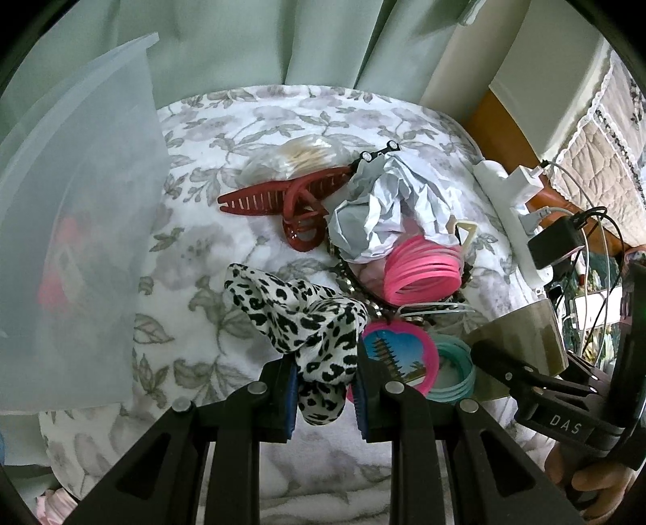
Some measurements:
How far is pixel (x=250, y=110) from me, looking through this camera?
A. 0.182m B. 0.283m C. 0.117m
B
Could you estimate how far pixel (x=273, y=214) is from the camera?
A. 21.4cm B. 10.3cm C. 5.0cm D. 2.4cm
A
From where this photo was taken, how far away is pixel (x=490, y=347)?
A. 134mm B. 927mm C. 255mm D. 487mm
A
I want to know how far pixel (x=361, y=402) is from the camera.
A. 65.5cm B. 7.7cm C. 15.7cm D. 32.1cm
B
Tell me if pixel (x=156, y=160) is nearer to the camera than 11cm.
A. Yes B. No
B
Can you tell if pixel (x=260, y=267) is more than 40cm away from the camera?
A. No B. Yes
A
